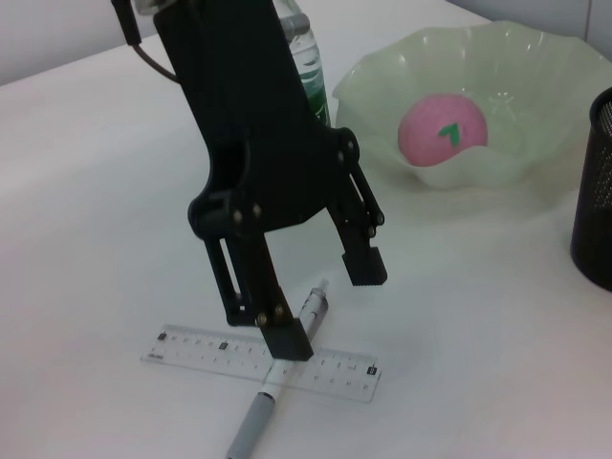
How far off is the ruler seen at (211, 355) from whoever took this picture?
The camera is 36.6 centimetres from the ruler seen at (211, 355).
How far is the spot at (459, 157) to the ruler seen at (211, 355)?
Roughly 20.7 centimetres.
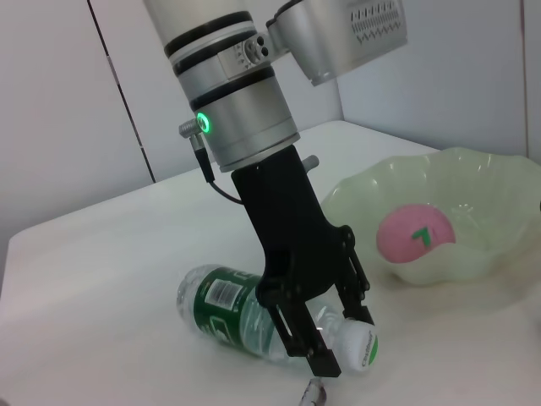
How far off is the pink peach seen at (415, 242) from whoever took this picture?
The camera is 43.9 centimetres from the pink peach seen at (415, 242).
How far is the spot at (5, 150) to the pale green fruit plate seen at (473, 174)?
Roughly 67.1 centimetres.
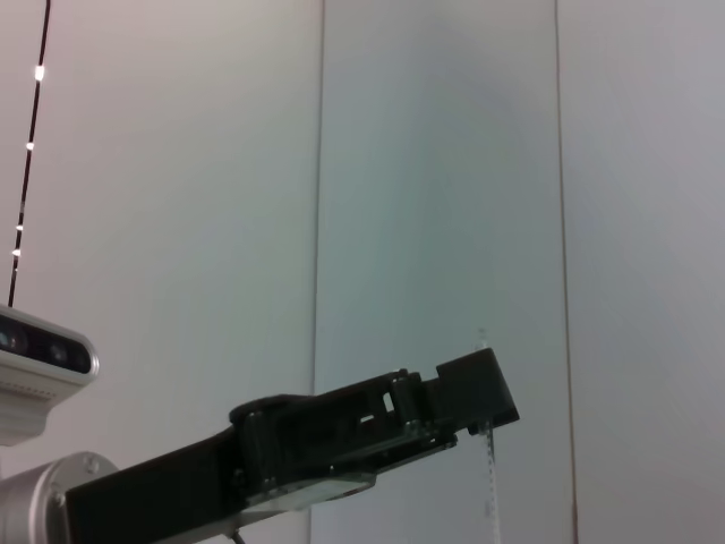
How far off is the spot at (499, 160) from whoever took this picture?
The camera is 68.9 centimetres from the spot at (499, 160).
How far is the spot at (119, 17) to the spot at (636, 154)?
Roughly 63.8 centimetres.
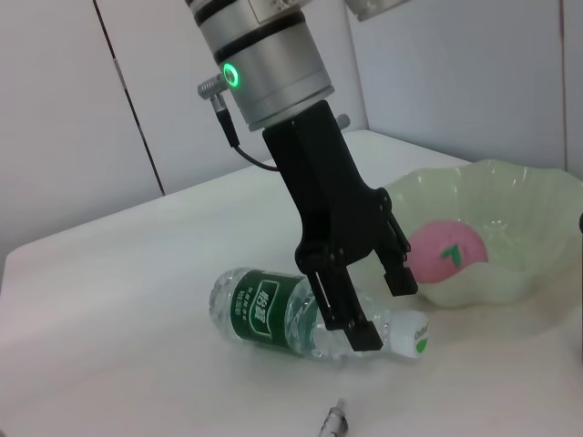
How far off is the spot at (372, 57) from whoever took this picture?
The camera is 87.2 centimetres from the spot at (372, 57).
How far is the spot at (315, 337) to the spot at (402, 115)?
Roughly 53.9 centimetres.
